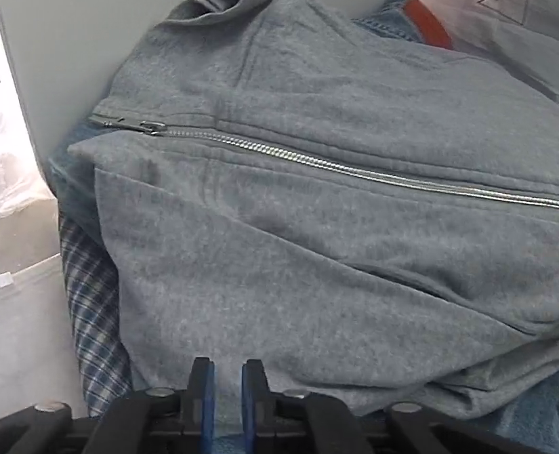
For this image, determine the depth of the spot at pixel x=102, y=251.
Approx. 28.5 centimetres.
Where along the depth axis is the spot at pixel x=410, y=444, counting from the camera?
Approx. 8.0 centimetres.
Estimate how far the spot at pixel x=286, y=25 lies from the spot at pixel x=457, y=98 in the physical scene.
Approx. 12.6 centimetres.
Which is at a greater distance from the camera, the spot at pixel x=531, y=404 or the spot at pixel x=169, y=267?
The spot at pixel x=531, y=404.
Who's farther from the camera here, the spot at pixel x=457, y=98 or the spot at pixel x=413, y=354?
The spot at pixel x=457, y=98.
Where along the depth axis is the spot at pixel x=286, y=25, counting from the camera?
Approx. 33.0 centimetres.
